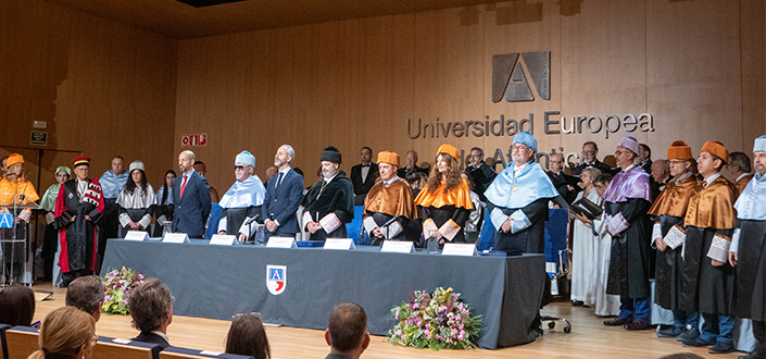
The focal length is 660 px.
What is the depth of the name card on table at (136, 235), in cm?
656.4
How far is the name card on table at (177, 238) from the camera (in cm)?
626.6
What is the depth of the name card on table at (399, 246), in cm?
509.4
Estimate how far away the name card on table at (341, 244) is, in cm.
545.3
